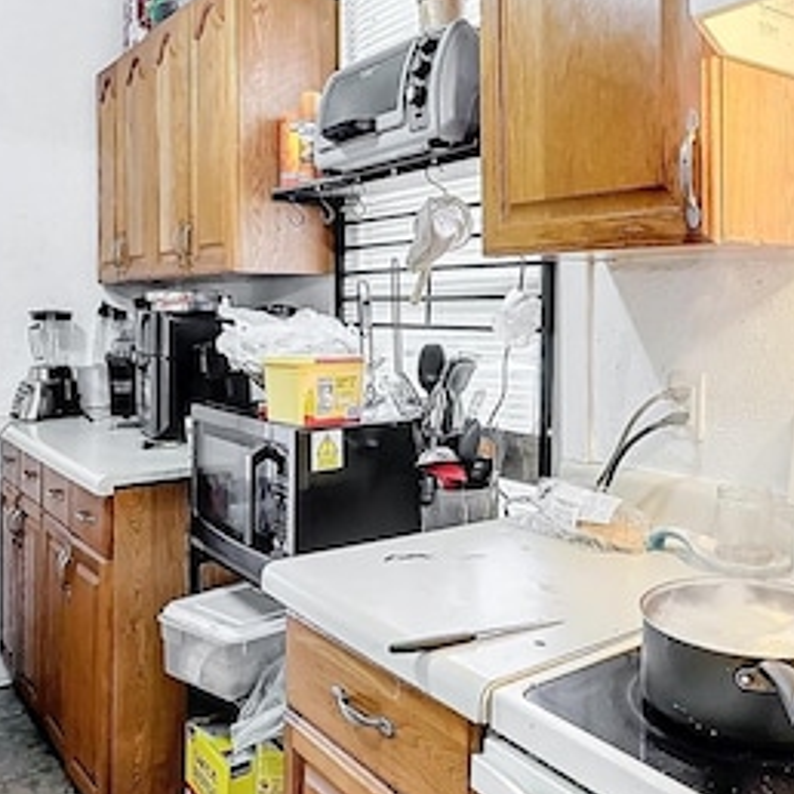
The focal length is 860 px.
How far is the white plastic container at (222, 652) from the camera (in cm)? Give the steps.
Opposite edges: (160, 635), (285, 635)
True span ~ 26.2 cm
Span in the image = 285 - 160 = 125 px
Distance from the camera = focal length * true span / span in the image = 860 * 26.2 / 125 = 180.3 cm
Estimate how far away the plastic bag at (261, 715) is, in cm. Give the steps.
Opposite edges: (285, 656), (236, 762)
True span ~ 24.7 cm
Span in the image = sqrt((285 - 236)**2 + (762 - 656)**2) = 117 px
Distance from the camera = focal length * true span / span in the image = 860 * 24.7 / 117 = 181.6 cm
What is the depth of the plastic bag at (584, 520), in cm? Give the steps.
Opposite edges: (500, 493), (649, 532)
True span ~ 25.3 cm
Span in the image = sqrt((649 - 500)**2 + (532 - 493)**2) = 154 px
Distance from the camera = focal length * true span / span in the image = 860 * 25.3 / 154 = 141.3 cm
